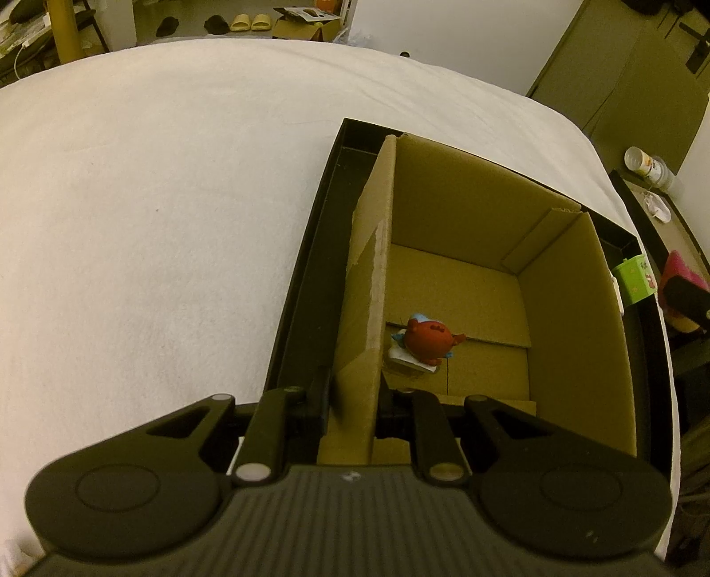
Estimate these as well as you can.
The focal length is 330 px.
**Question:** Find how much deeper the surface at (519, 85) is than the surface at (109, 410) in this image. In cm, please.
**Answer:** around 109.0 cm

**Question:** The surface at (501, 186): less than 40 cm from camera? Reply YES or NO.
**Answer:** YES

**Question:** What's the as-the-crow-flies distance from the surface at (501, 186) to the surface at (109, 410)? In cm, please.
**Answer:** around 30.5 cm

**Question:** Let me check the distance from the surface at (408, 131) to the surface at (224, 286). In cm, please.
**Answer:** around 27.4 cm

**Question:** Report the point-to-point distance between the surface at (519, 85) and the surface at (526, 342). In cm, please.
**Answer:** around 167.3 cm

